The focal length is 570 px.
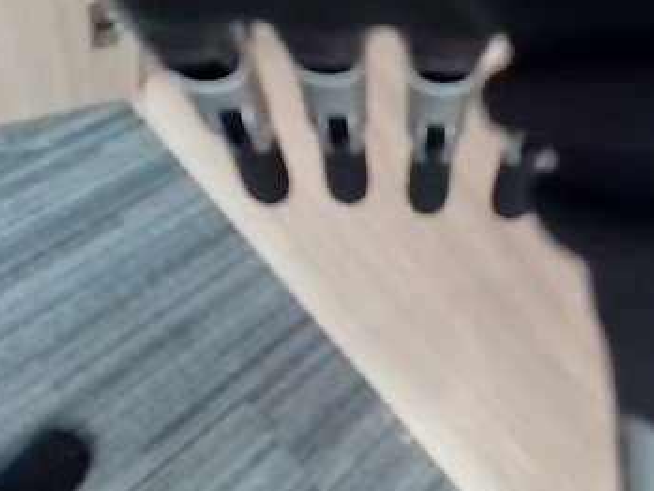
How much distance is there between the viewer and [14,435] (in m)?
0.526

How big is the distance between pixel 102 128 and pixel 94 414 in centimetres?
28.6

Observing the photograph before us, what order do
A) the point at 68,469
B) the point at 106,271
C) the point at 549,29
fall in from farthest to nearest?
the point at 106,271
the point at 68,469
the point at 549,29

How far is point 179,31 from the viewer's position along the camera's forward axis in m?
0.084

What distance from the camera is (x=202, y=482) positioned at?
0.551 meters

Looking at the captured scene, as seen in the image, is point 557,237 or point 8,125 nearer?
point 557,237

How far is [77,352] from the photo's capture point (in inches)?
22.14

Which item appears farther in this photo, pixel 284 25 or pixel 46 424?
pixel 46 424

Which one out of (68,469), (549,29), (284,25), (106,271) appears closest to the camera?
(549,29)

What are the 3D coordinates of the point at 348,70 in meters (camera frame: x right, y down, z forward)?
(0.005, -0.038, 0.130)

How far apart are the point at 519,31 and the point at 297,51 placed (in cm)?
6.9

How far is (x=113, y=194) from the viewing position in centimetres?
62.1

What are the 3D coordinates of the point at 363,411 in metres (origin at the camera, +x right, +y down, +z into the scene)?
(0.040, 0.183, 0.619)

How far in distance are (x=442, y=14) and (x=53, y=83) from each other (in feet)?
1.767

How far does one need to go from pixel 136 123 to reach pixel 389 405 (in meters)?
0.403

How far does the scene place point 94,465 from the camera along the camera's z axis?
53.3cm

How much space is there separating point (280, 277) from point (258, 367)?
101 mm

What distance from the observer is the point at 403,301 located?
61.4cm

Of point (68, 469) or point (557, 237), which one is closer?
point (557, 237)

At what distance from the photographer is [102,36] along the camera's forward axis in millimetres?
505

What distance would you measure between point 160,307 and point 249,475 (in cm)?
18.8

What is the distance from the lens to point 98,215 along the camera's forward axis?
60.9cm

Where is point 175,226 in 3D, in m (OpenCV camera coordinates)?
(-0.152, -0.018, 0.629)
